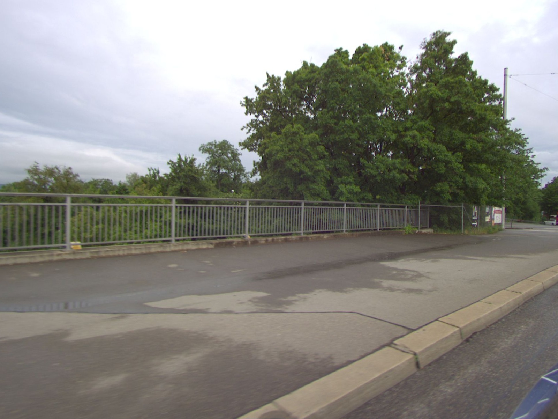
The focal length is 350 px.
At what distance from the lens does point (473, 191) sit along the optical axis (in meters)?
18.4

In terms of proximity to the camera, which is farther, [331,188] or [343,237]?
[331,188]

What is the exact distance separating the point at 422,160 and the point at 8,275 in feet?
65.1

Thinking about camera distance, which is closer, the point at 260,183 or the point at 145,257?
the point at 145,257

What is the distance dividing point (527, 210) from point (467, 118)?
73568mm

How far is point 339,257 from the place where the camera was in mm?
8531

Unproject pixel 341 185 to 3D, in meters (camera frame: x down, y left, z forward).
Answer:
(-1.03, -2.83, 15.71)

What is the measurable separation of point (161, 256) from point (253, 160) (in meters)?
15.9

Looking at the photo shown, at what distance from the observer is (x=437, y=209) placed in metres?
18.5

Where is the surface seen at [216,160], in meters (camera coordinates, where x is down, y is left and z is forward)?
(-9.70, 12.86, 70.27)

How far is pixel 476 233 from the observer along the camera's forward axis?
55.4ft

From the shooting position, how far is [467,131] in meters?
17.3

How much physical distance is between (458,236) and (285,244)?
29.2 ft

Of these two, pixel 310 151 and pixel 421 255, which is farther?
pixel 310 151

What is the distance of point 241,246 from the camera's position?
9718mm

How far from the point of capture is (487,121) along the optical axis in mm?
17434

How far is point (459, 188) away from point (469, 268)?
11.1m

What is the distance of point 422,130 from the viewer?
652 inches

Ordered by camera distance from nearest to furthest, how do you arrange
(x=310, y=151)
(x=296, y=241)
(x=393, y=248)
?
(x=393, y=248) < (x=296, y=241) < (x=310, y=151)

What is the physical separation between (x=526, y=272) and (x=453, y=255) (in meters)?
2.46

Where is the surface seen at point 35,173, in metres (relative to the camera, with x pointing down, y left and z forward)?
(-4.63, 32.41, 45.60)

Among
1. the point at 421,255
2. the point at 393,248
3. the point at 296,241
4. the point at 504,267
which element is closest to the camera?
the point at 504,267

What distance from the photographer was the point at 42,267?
6.37 m
